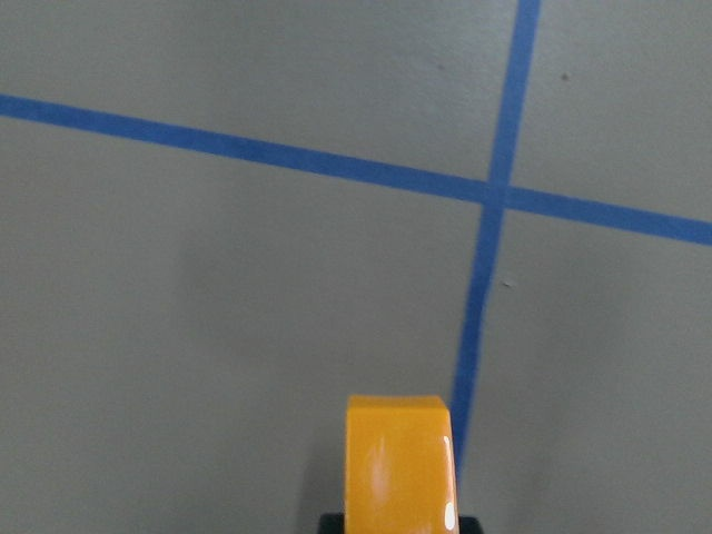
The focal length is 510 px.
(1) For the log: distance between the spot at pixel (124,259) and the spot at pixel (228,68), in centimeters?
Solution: The distance from the spot at pixel (124,259) to the spot at pixel (228,68) is 9.9 cm.
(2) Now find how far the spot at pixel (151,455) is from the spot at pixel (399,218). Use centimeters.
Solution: Straight-line distance, the spot at pixel (399,218) to the spot at pixel (151,455): 15.4 cm.
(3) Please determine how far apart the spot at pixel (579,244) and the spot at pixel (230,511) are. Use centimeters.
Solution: From the spot at pixel (579,244) to the spot at pixel (230,511) it is 19.6 cm.
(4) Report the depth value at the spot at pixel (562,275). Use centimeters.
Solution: From the viewpoint of this photo, the spot at pixel (562,275) is 22.8 cm away.
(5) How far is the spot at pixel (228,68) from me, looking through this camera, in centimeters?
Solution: The spot at pixel (228,68) appears at a camera distance of 23.5 cm.
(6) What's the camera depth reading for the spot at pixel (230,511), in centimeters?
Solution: From the lens, the spot at pixel (230,511) is about 23.0 cm away.
